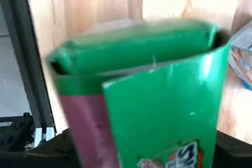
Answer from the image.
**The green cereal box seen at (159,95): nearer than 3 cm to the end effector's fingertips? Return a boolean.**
False

